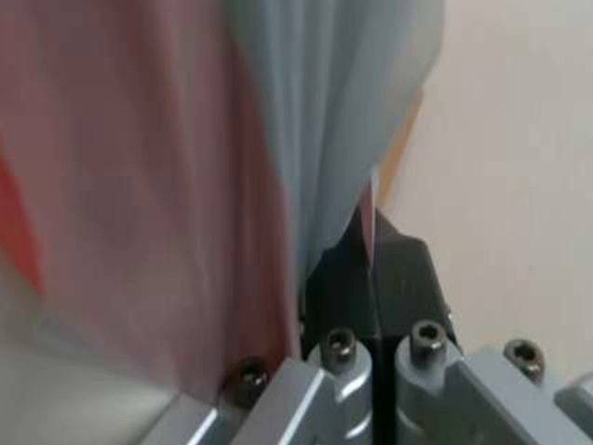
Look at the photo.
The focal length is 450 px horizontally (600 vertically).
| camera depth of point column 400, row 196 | 0.68 m |
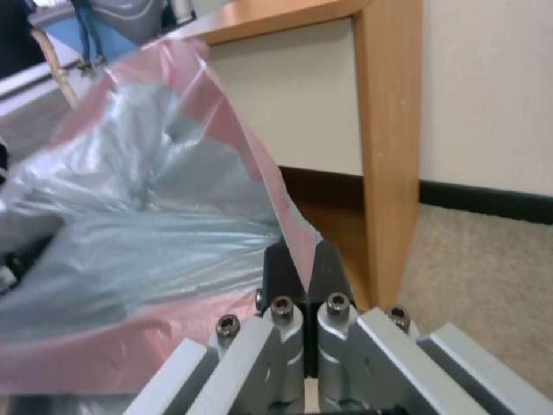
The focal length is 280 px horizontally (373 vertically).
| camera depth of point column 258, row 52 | 0.39 m |
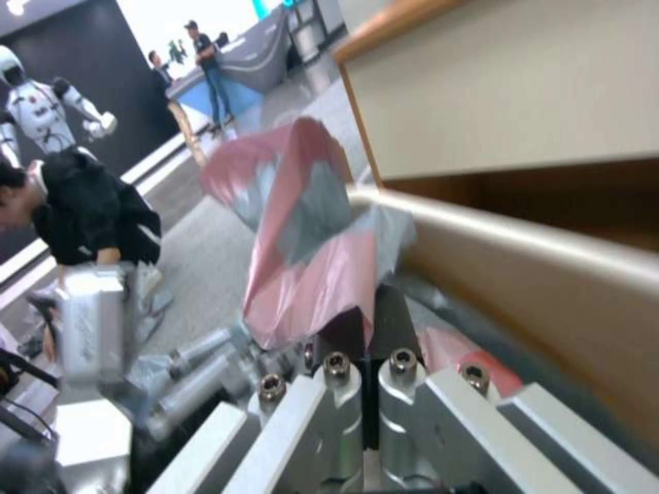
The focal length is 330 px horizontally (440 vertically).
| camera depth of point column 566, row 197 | 0.61 m |
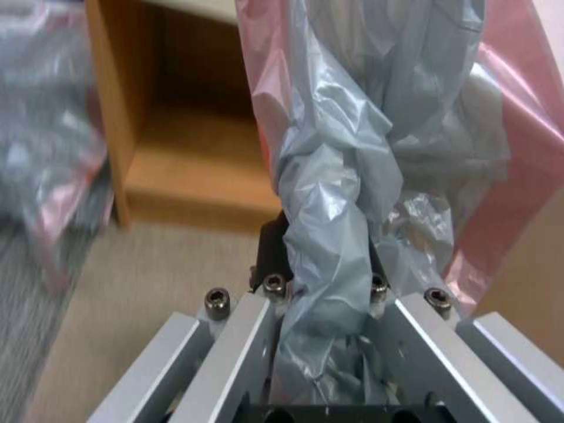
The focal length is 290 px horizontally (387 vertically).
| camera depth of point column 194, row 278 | 0.43 m |
